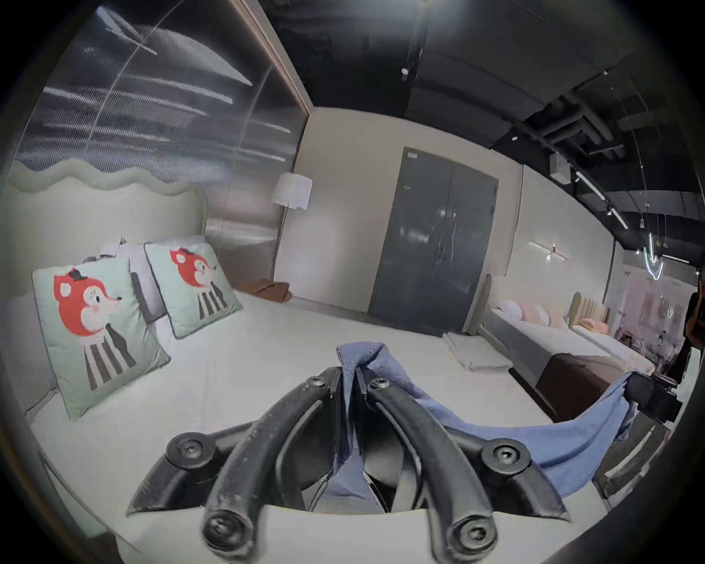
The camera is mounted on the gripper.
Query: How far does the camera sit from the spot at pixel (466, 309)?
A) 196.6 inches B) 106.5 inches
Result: B
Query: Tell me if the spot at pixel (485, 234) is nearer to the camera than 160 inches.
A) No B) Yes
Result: B
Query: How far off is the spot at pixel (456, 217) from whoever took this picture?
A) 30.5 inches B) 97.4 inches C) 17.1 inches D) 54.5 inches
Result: B
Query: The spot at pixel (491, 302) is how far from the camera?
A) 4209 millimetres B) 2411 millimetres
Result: B
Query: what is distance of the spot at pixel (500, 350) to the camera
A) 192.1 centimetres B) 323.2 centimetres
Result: A
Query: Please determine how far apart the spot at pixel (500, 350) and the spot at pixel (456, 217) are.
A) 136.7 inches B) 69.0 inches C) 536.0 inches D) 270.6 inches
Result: B
